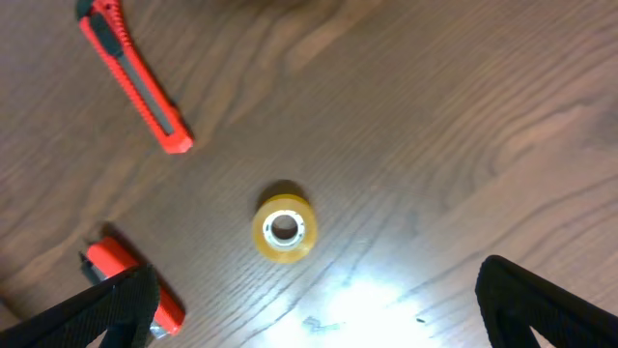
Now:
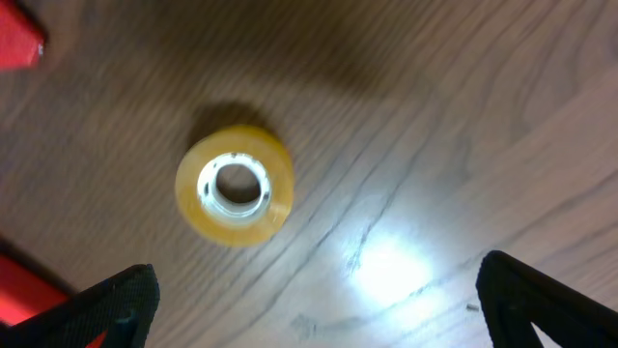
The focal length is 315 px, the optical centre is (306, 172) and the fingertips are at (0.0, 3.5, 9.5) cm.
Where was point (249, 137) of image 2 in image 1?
[294, 201]
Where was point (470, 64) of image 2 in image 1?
[417, 172]
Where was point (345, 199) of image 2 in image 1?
[345, 241]
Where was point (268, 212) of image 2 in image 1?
[300, 245]
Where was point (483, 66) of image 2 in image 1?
[424, 173]
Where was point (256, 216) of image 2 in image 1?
[293, 246]
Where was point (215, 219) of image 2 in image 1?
[270, 246]
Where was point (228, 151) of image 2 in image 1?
[284, 208]
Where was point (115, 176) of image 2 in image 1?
[213, 215]
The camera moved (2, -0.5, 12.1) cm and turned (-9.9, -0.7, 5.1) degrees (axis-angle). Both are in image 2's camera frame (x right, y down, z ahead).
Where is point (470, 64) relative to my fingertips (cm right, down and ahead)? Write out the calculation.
Match in image 1: (417, 172)
Lens distortion: small
With the camera's turn undone = (417, 172) rotated by (9.9, 0.7, -5.1) degrees = (420, 107)
Parallax in x = 420 - 470 = -50 px
Pixels from centre = 420 - 306 = 114 px
Depth = (focal length · move right - pixels from centre · move ahead) / parallax = (315 · 2 - 114 · 12.1) / (-50) = (630 - 1379.4) / (-50) = -749.4 / (-50) = 15.0 cm
Right of the camera = (x - centre x) · depth / focal length = (470 - 306) · 15.0 / 315 = 7.8 cm
Down from the camera = (y - centre y) · depth / focal length = (64 - 172) · 15.0 / 315 = -5.1 cm
Offset = (right, down, depth) - fingertips = (7.8, -5.1, 15.0) - (0.0, 3.5, 9.5) = (7.8, -8.6, 5.5) cm
Would closing now pinch that exact spot? no
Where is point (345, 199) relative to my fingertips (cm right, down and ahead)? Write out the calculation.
Match in image 1: (345, 241)
Lens distortion: small
With the camera's turn undone = (345, 241) rotated by (9.9, 0.7, -5.1) degrees = (352, 182)
Parallax in y = 182 - 199 = -17 px
Pixels from centre = 182 - 172 = 10 px
Depth = (focal length · move down - pixels from centre · move ahead) / parallax = (315 · (-0.5) - 10 · 12.1) / (-17) = (-157.5 - 121) / (-17) = -278.5 / (-17) = 16.4 cm
Right of the camera = (x - centre x) · depth / focal length = (345 - 306) · 16.4 / 315 = 2.0 cm
Down from the camera = (y - centre y) · depth / focal length = (199 - 172) · 16.4 / 315 = 1.4 cm
Offset = (right, down, depth) - fingertips = (2.0, 1.4, 16.4) - (0.0, 3.5, 9.5) = (2.0, -2.1, 6.9) cm
Would closing now pinch that exact spot? no
